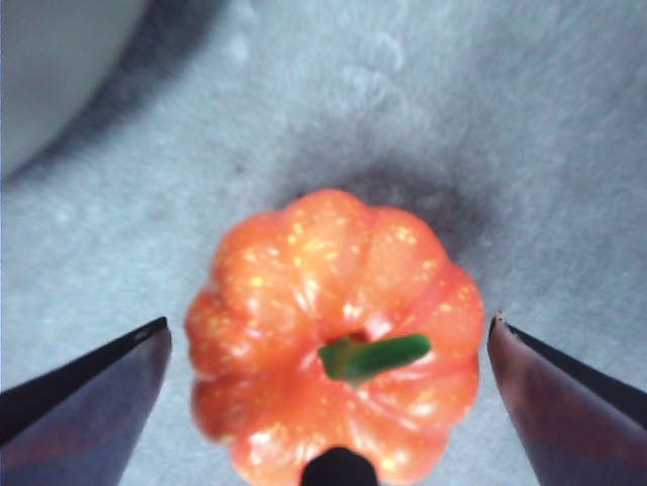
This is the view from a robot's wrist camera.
Tell me the distance from the viewpoint to pixel [471, 343]. 10.6 cm
How far is pixel [471, 343] located from pixel [498, 180]? 6.8 cm
What is the distance between the camera and pixel [167, 273]? 16.5 cm
Between pixel [304, 228] and pixel [384, 45], which is further from where the shot was taken? pixel [384, 45]
camera distance: pixel [119, 432] less than pixel [362, 51]? Reply YES or NO. YES
how about pixel [498, 180], is it farther than 30 cm from the camera
Reply YES or NO. NO
Estimate, in the real 3D scene, the distance from pixel [304, 228] to pixel [119, 432]. 6.2 cm
